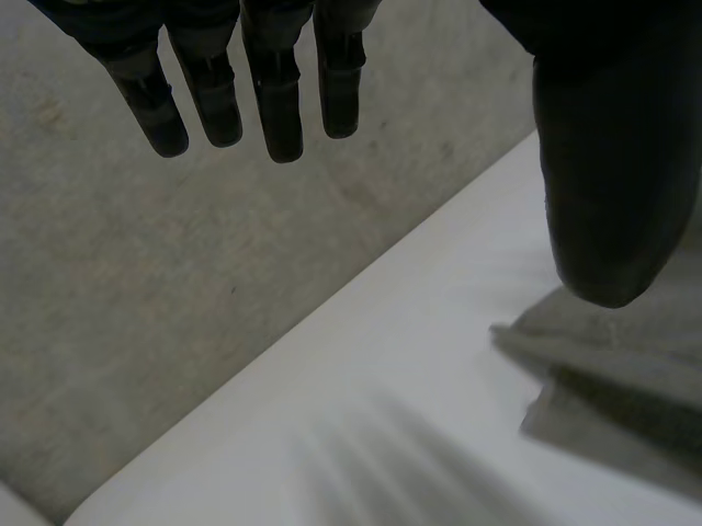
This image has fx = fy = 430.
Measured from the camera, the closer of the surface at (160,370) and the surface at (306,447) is the surface at (306,447).
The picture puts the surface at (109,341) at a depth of 0.562 m.
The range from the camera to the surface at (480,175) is 0.754 m.
